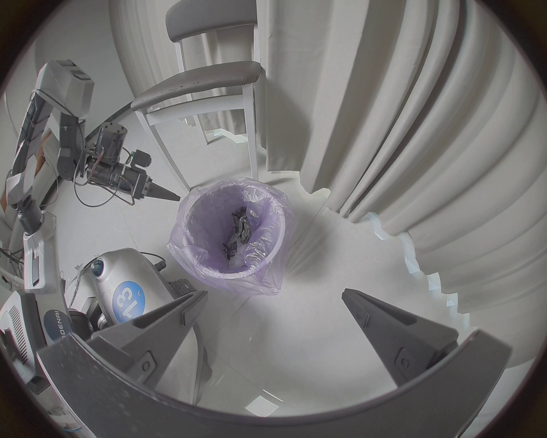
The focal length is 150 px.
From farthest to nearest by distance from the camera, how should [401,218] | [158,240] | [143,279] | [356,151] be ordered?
[158,240] → [401,218] → [356,151] → [143,279]

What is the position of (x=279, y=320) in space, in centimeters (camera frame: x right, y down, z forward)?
(2.2, 32.3, 41.6)

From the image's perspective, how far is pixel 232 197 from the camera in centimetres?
36.8

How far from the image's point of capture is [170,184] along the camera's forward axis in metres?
0.661

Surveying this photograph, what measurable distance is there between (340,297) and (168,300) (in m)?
0.506

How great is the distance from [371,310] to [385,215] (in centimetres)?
59.3

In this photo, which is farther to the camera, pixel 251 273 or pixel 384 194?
pixel 384 194

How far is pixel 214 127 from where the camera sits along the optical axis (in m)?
0.825

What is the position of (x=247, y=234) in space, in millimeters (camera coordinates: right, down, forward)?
(-70, 43, 401)

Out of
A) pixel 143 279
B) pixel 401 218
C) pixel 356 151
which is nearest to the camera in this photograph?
pixel 143 279

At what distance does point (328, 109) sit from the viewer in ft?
1.062

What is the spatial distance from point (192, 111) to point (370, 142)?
470mm

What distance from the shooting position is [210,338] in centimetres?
37.8

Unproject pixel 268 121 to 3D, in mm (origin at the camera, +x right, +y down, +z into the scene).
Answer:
(-16, -343, 464)

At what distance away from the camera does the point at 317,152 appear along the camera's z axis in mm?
444

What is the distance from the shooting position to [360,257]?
1.681ft

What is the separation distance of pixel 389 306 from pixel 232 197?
0.367 m

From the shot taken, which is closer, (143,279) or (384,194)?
(143,279)

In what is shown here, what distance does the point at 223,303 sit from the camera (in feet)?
1.421

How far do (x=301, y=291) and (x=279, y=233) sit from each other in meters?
0.284

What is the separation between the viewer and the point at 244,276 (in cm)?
25.1

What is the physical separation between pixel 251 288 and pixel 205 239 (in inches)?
6.45
